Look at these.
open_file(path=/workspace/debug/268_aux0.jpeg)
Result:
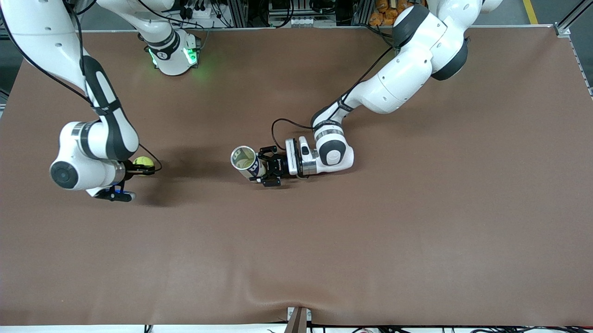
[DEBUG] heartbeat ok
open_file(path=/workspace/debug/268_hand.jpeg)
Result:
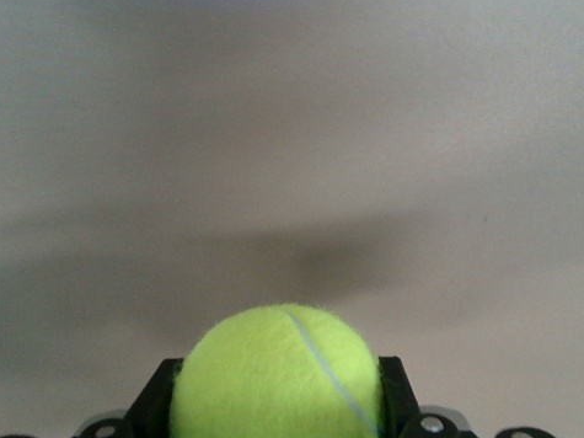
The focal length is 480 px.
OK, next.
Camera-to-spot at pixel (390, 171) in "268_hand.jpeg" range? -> 182 mm
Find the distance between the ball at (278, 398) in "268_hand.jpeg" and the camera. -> 117 mm
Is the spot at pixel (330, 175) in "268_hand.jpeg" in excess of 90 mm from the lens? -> yep
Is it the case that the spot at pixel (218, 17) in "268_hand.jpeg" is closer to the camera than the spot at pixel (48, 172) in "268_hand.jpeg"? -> yep
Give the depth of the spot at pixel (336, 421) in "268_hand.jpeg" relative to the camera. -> 116 mm
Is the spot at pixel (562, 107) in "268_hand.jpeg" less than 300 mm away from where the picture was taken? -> yep
